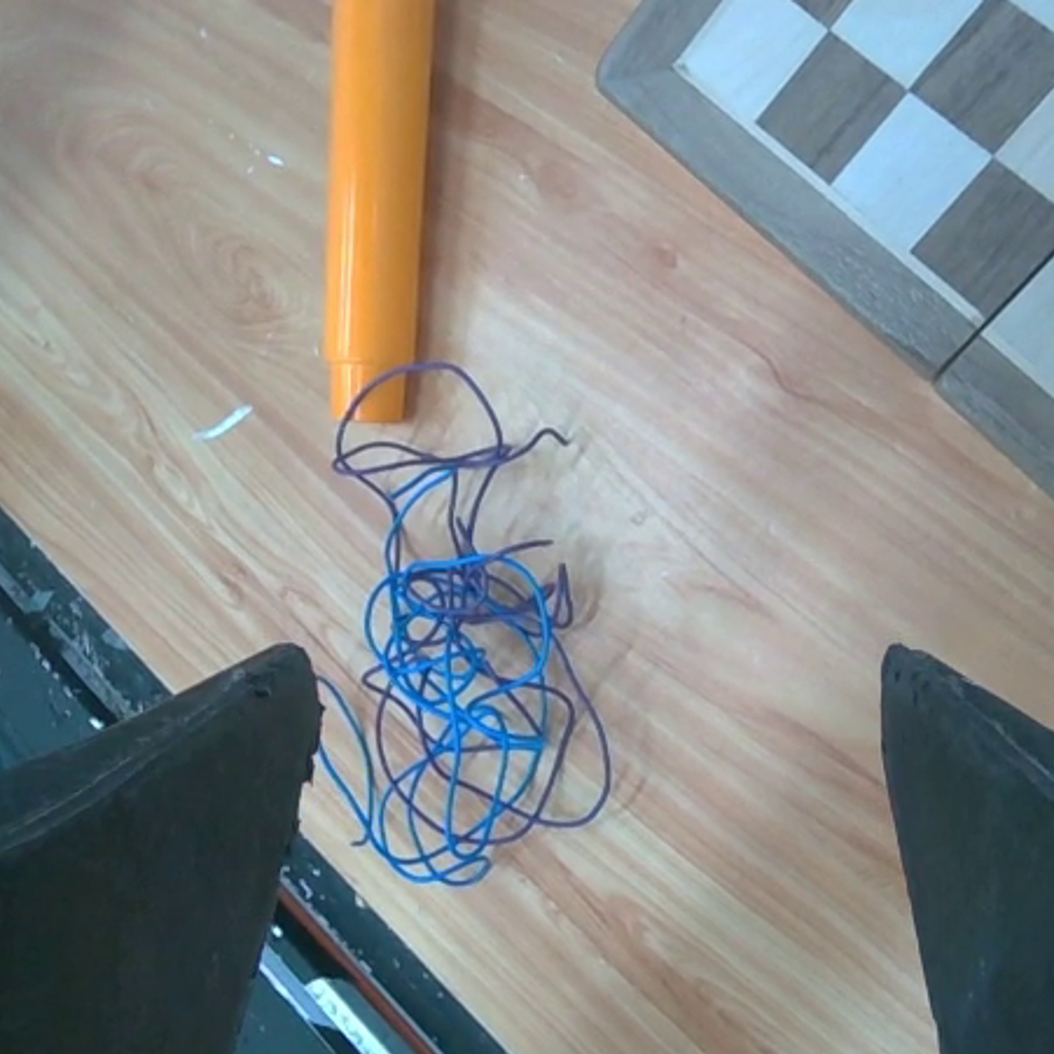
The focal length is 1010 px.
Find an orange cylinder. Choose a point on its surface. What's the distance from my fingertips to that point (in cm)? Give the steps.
Where the fingertips would meet: at (585, 677), depth ~ 14.9 cm
Orange cylinder: at (377, 199), depth ~ 33.9 cm
Forward = object depth - fingertip depth = 33.9 - 14.9 = 19.0 cm
Right of the fingertips ~ -7.8 cm
Down from the fingertips ~ -13.8 cm
Total distance = sqrt(forward**2 + right**2 + down**2) = sqrt(19.0**2 + (-7.8)**2 + (-13.8)**2) = 24.7 cm
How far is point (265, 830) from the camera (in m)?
0.128
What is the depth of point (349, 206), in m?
0.340
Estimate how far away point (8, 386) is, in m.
0.468
